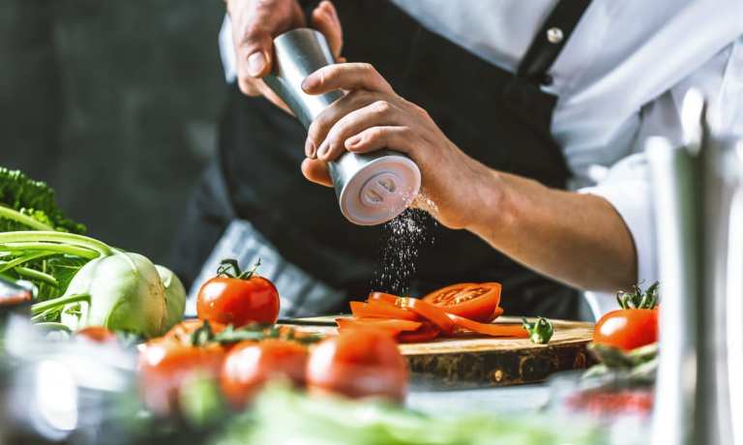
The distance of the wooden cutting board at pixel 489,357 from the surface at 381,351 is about 25.5 centimeters.
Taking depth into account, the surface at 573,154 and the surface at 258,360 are 81.2 centimeters apart.
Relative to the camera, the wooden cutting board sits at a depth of 110.2 centimeters.
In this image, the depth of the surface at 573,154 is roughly 160.3 centimeters.
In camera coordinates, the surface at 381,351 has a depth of 86.2 centimeters.
